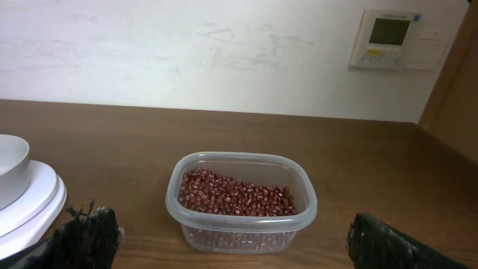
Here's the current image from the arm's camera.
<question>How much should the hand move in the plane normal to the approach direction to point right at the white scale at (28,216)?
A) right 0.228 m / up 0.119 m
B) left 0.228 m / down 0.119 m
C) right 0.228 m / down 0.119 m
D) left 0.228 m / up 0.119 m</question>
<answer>B)</answer>
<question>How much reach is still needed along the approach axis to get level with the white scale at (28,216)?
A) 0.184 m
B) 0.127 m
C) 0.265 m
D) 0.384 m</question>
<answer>B)</answer>
